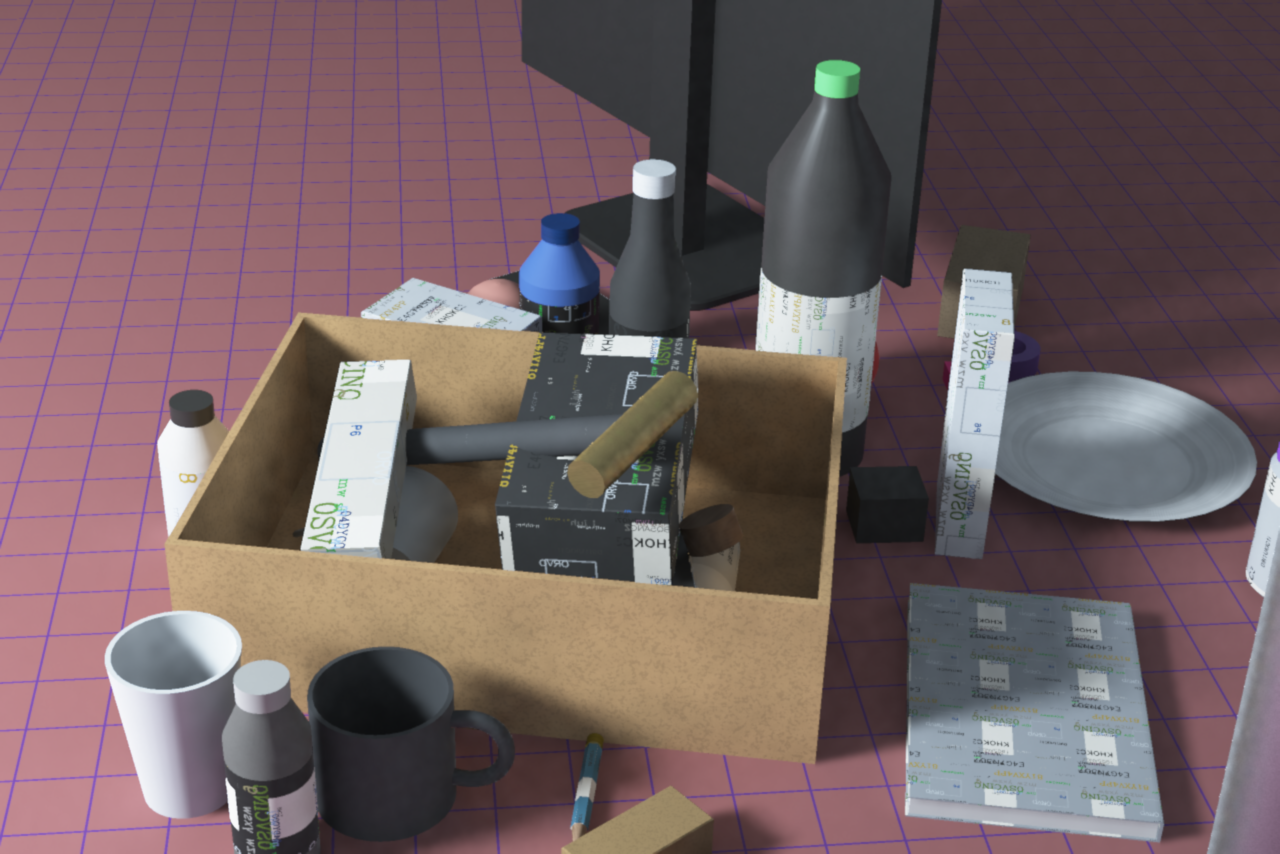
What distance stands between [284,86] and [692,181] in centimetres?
59.4

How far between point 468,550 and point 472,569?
0.725ft

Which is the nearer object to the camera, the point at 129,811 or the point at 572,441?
the point at 129,811

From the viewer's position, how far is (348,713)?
1192 mm

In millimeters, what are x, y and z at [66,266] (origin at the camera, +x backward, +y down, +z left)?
(-1760, -143, 510)

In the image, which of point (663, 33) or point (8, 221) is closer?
point (663, 33)

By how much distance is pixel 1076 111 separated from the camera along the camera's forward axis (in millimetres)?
2135

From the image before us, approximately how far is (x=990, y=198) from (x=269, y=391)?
851 millimetres

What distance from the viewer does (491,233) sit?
184.0cm

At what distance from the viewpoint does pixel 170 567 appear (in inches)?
47.21

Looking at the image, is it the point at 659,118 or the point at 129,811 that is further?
the point at 659,118

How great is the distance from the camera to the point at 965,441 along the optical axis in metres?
1.361

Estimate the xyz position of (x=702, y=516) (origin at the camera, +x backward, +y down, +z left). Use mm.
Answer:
(-1282, 58, -40)

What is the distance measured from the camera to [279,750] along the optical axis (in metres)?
1.072

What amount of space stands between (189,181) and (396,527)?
739mm

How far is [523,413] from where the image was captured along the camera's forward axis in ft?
4.263

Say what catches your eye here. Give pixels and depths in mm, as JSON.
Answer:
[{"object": "box", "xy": [974, 412], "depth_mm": 1348}, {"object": "pencil", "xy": [587, 785], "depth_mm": 1180}]

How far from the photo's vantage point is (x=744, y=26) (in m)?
1.658
